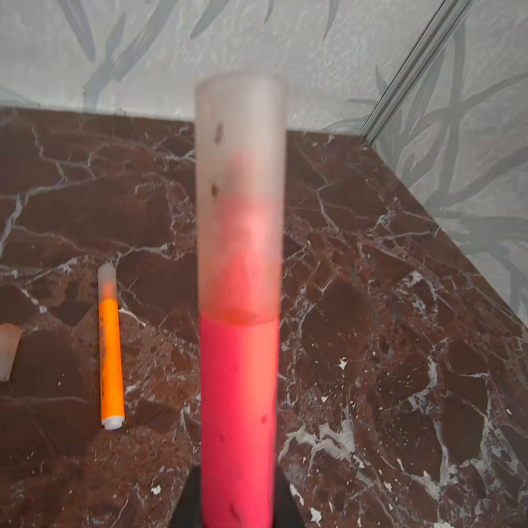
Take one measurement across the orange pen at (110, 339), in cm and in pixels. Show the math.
Real size ≈ 13.5 cm
Edge pixels: (109, 263), (113, 429)
Apparent size = sqrt((113 - 109)^2 + (429 - 263)^2) = 166 px
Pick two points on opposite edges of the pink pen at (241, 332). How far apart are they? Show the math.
Real size ≈ 1.4 cm
Edge pixels: (200, 332), (278, 332)
Apparent size = 278 - 200 = 78 px
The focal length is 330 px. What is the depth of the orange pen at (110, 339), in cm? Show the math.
Depth = focal length * real size / apparent size = 330 * 13.5 / 166 = 26.8 cm
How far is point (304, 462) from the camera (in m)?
0.284
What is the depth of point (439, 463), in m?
0.335
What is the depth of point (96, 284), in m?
0.302
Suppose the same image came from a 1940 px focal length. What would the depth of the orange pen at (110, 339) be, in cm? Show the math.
Depth = focal length * real size / apparent size = 1940 * 13.5 / 166 = 157.8 cm
